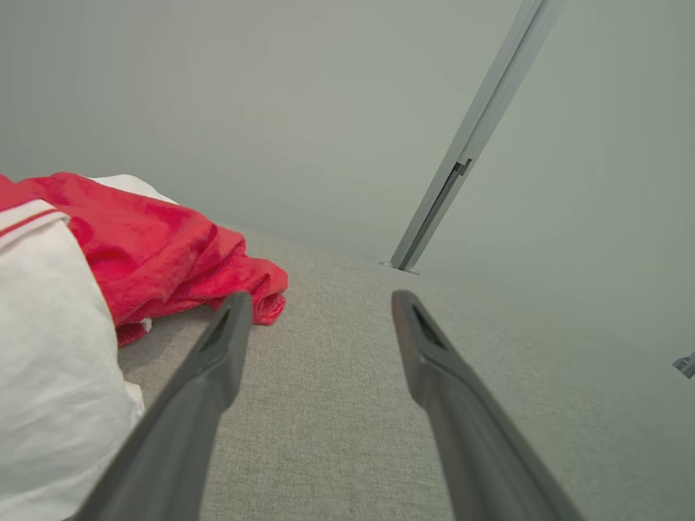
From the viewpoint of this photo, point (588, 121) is 678 mm away.
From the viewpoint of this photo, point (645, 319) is 994 mm away.
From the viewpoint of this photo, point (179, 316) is 260 mm away.
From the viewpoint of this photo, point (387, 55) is 575 mm away.
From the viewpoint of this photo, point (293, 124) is 618 mm away.
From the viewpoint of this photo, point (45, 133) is 567 mm away.
